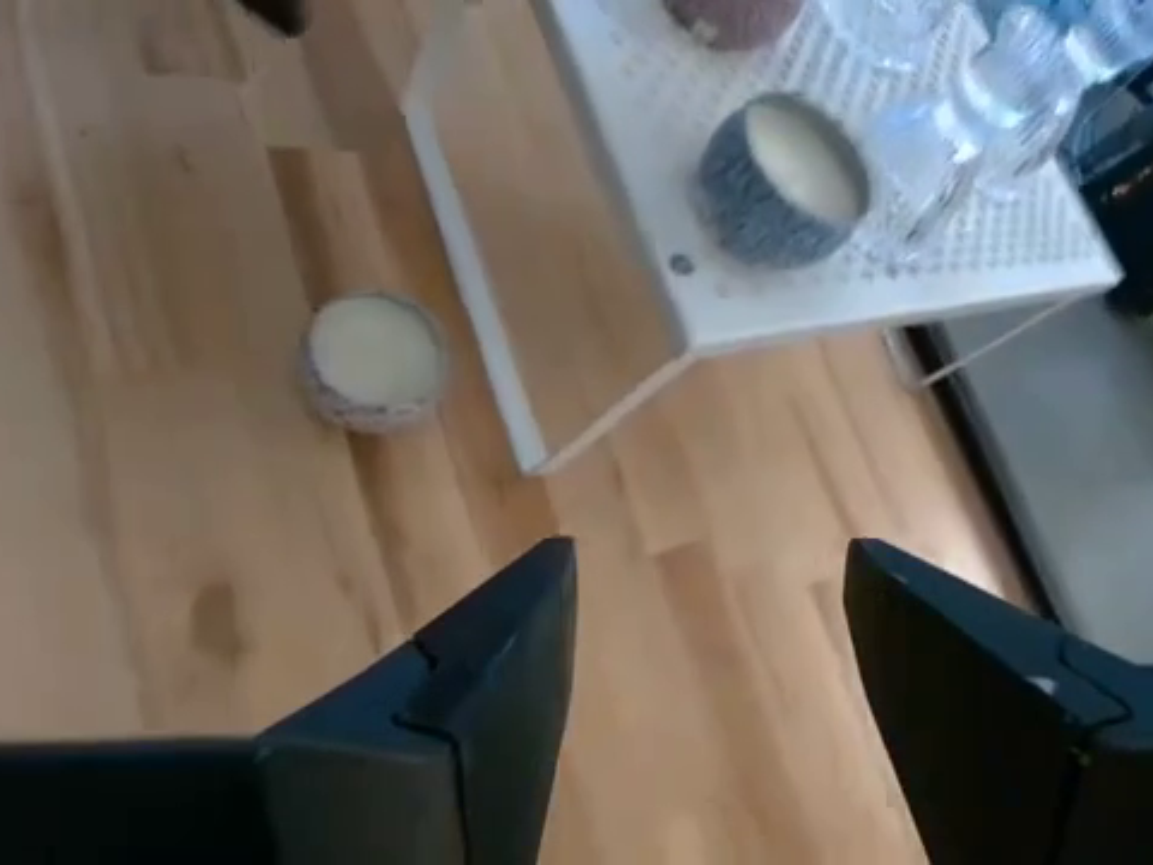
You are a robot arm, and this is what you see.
Q: How wide do my fingers need to spread to hold the patterned holder seen at x=772, y=236? Reply in plain English.
A: Looks like 6.0 cm.
Q: How far back from the lens is the patterned holder seen at x=772, y=236? Reply in plain English.
A: About 27.2 cm from the camera.
Q: What distance separates the round candle cup seen at x=373, y=352 from the camera? Reply in plain English.
A: I'd say 34.0 cm.
